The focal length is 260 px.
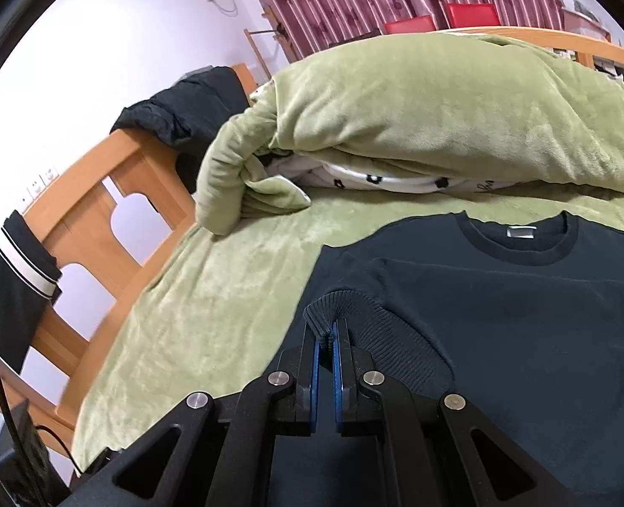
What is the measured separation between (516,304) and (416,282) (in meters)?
0.106

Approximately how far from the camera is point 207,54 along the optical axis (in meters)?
1.203

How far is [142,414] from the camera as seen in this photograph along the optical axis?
29.4 cm

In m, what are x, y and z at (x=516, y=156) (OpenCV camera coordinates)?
(0.254, -0.126, 0.238)

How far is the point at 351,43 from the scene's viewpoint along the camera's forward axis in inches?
13.29

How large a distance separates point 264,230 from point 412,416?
0.499 meters

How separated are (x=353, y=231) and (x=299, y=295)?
13.1cm

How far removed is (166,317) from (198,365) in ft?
0.605

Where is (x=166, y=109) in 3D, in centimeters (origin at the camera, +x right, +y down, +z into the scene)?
(-36.8, -36.1, 50.9)

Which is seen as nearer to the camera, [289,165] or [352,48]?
[352,48]

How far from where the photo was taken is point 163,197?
2.075 feet

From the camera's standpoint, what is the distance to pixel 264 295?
37.8cm

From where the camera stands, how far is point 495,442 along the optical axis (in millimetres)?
43

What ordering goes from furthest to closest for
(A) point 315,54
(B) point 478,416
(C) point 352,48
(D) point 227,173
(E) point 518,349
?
(D) point 227,173 → (A) point 315,54 → (C) point 352,48 → (E) point 518,349 → (B) point 478,416

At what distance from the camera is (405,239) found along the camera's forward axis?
319mm

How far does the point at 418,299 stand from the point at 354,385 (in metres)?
0.178

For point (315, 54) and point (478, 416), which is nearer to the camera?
point (478, 416)

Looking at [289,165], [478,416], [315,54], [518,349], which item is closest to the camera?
[478,416]

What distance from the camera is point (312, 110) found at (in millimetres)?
363

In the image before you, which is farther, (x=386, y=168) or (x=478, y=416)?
(x=386, y=168)

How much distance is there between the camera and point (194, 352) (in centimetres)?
35.4

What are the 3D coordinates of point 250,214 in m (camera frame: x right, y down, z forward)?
(-0.146, -0.092, 0.601)

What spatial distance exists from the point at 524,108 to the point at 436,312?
0.931 feet
